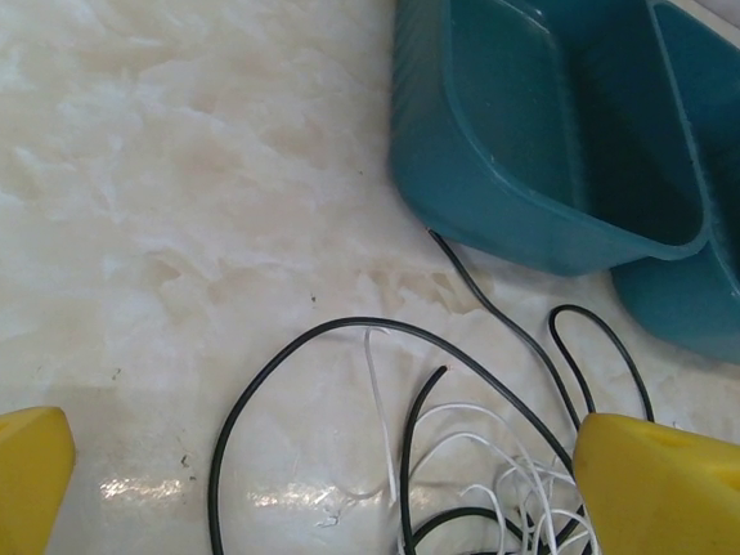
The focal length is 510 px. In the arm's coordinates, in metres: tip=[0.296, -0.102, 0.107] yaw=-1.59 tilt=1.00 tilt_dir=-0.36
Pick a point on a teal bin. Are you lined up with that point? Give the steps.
Teal bin: pixel (543, 150)
Spot straight below the gripper: (192, 465)
Offset right in the image ≈ 0.197 m
Offset up in the image ≈ 0.191 m
Image right, in the arm's axes = (cos(yaw), sin(yaw)) = (cos(-1.59), sin(-1.59)) = (-0.019, -1.000)
Image up, in the arm's axes = (-sin(yaw), cos(yaw)) = (1.000, -0.019)
Move = offset right · image right + offset up · image up = 0.197 · (-0.019, -1.000) + 0.191 · (1.000, -0.019) = (0.187, -0.201) m
New position = tip + move = (0.296, -0.102) + (0.187, -0.201) = (0.483, -0.303) m
Length of the move = √(0.187² + (-0.201)²) = 0.275 m
Lined up (within 0.02 m)? 0.275 ≥ 0.02, so no
